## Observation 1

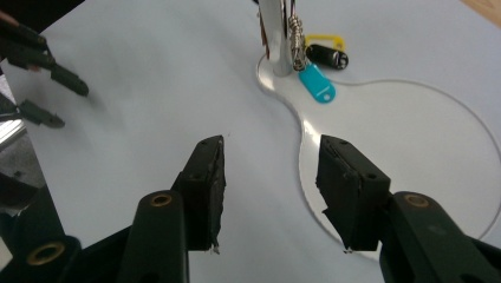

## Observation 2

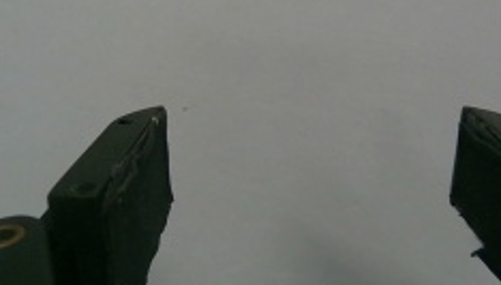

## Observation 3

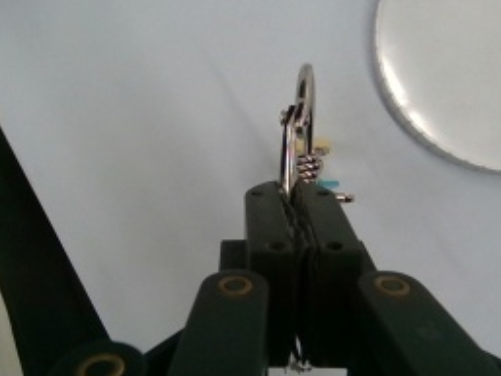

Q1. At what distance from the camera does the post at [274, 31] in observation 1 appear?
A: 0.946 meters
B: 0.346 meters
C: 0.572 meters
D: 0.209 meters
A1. D

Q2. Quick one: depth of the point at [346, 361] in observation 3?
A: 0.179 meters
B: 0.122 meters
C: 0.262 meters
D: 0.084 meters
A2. D

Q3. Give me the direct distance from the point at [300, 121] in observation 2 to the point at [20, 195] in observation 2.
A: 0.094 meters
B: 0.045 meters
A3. A

